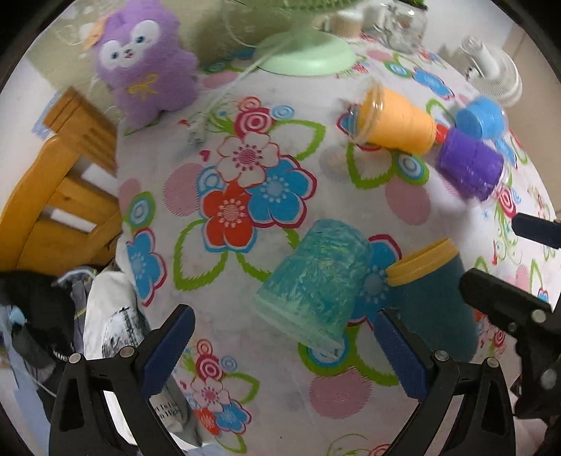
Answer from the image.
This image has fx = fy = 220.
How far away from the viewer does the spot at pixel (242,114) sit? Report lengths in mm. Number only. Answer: 233
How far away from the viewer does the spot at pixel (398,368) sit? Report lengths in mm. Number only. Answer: 76
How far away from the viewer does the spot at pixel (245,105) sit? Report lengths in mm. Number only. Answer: 237
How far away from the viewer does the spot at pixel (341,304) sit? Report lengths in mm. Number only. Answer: 121
